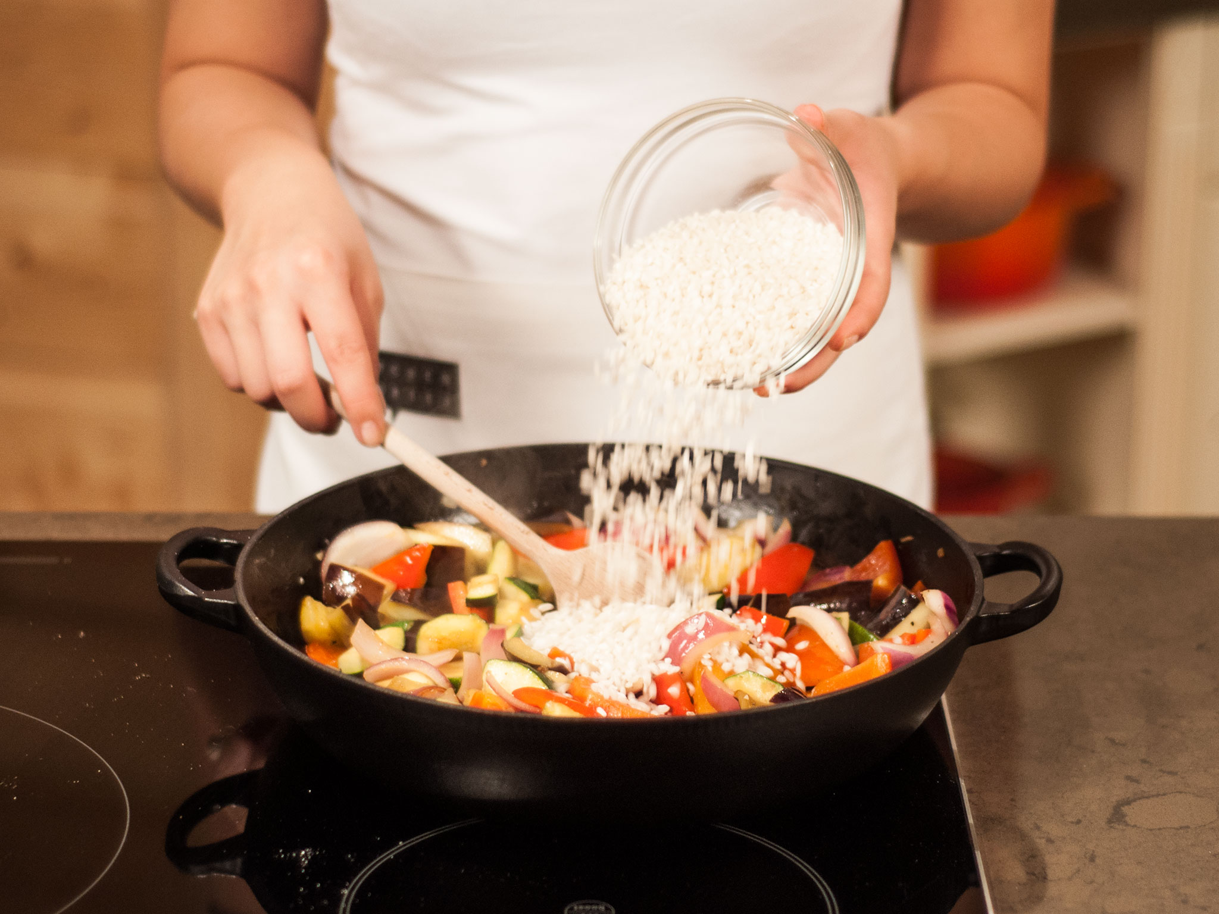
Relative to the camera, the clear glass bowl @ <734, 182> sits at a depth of 0.873 m.
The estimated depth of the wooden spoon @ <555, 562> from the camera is 0.778 m.
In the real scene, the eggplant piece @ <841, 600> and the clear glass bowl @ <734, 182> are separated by 0.229 m, point to point.
